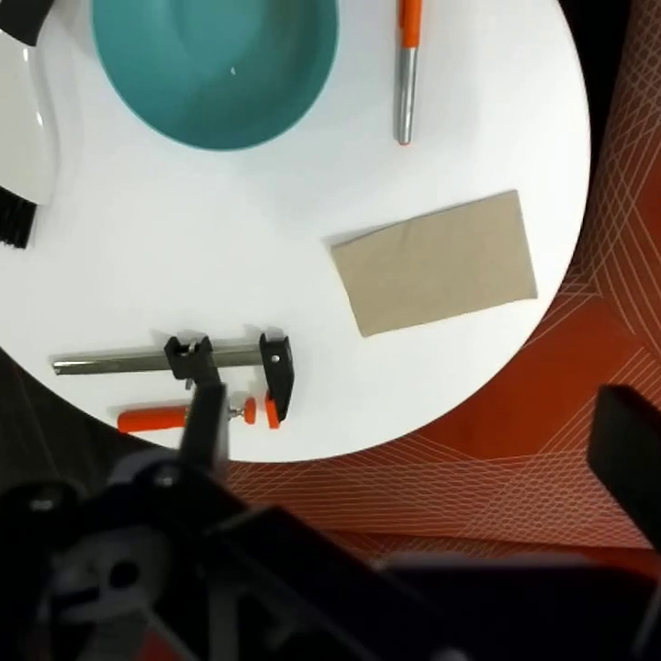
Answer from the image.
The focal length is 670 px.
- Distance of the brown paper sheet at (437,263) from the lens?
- 61.3 cm
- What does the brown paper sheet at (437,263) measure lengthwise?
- 16.6 cm
